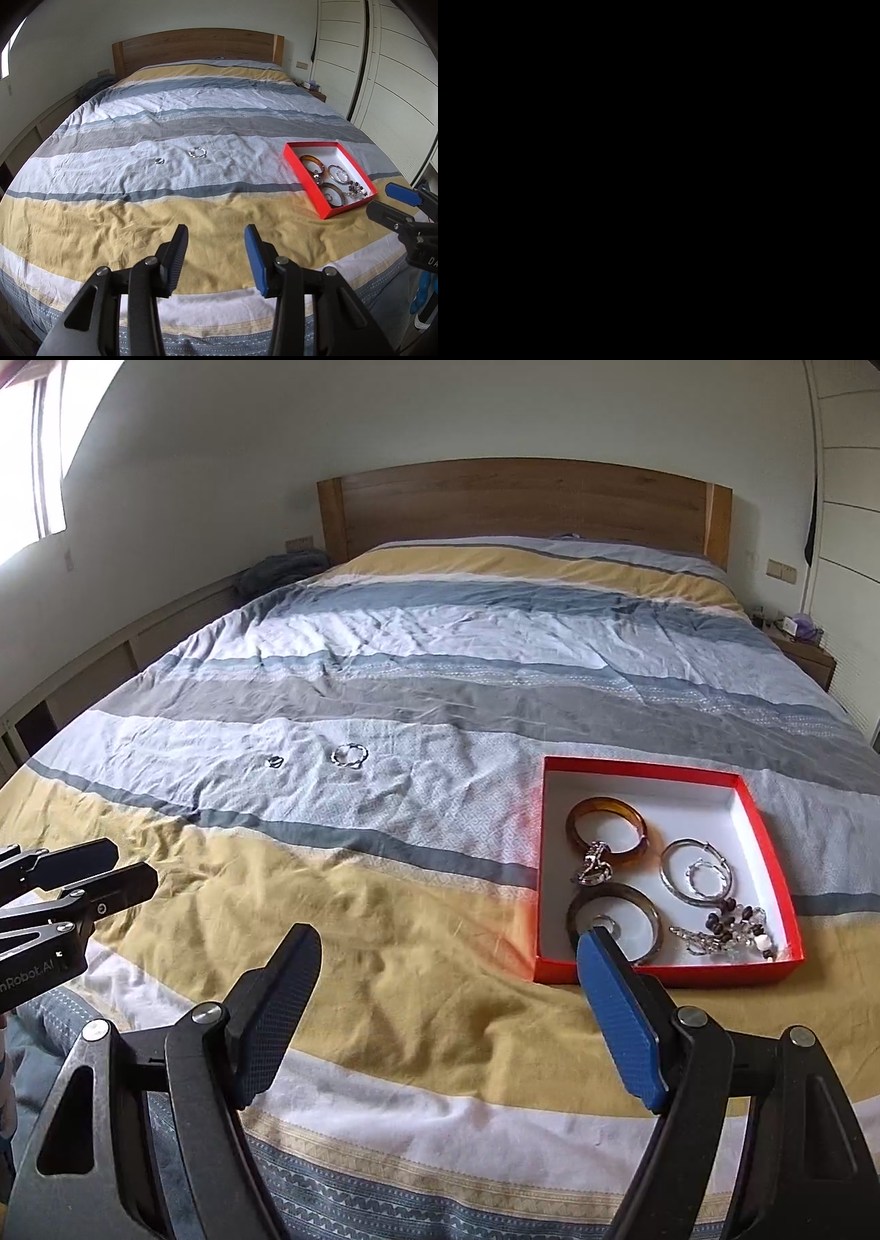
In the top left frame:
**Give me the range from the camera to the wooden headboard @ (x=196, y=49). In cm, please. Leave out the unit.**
136

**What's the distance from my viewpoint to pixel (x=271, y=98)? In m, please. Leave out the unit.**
0.79

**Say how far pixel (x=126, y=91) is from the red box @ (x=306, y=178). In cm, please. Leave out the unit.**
124

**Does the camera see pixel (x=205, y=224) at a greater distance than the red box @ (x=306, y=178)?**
no

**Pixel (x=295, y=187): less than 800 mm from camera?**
yes

